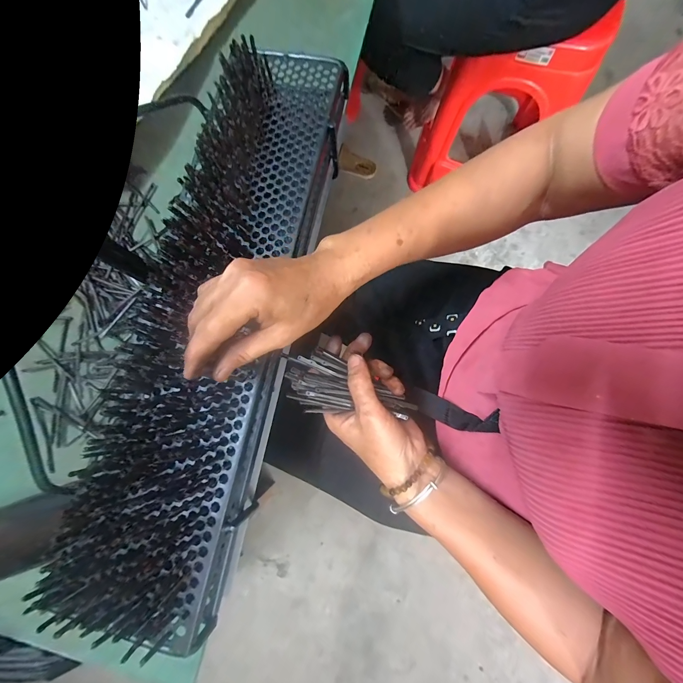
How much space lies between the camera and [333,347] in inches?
10.79

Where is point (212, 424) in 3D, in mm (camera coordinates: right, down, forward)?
(-118, 75, 265)

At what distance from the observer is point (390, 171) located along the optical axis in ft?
3.633

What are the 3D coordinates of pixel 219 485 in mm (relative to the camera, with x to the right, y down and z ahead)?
(-108, 128, 258)

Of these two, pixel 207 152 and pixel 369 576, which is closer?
pixel 207 152

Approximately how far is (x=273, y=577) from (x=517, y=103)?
5.982 feet

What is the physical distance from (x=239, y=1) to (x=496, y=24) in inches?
19.42

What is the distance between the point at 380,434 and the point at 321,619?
0.950 metres

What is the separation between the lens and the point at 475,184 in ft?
0.757

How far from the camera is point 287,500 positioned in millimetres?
884

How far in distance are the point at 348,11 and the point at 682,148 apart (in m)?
0.562

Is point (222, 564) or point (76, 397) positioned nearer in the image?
point (222, 564)

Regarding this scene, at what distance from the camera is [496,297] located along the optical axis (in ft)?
1.082

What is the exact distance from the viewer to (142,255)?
40.2 centimetres

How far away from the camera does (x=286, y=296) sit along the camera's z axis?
195 mm

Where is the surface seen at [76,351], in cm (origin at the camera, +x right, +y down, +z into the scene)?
(-34.6, 1.3, 37.9)

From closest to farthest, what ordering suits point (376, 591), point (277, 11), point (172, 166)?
point (172, 166)
point (277, 11)
point (376, 591)

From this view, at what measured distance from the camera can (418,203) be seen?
23.6 centimetres

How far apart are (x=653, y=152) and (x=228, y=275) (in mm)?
268

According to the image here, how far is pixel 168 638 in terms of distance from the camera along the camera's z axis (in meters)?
0.235

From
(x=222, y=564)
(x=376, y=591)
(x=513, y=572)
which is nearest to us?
(x=513, y=572)

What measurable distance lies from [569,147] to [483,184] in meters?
0.062

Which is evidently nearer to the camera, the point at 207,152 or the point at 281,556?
the point at 207,152
